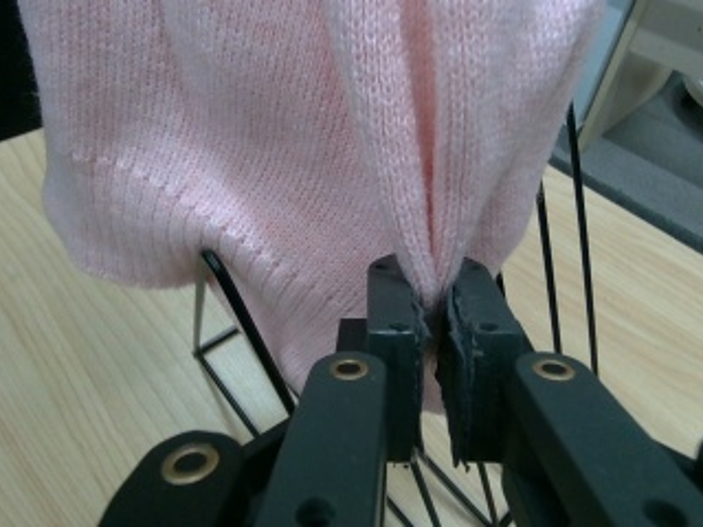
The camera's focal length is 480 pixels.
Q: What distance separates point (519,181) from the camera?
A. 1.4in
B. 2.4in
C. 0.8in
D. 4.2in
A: D.
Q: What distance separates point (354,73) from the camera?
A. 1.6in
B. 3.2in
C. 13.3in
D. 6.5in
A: B.
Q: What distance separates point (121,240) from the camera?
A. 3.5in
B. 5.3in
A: B.
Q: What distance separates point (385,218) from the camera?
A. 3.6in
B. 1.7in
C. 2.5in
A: A.
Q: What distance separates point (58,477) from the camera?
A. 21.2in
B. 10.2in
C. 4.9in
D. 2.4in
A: B.
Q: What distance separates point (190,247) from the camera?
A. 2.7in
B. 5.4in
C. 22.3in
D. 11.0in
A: B.
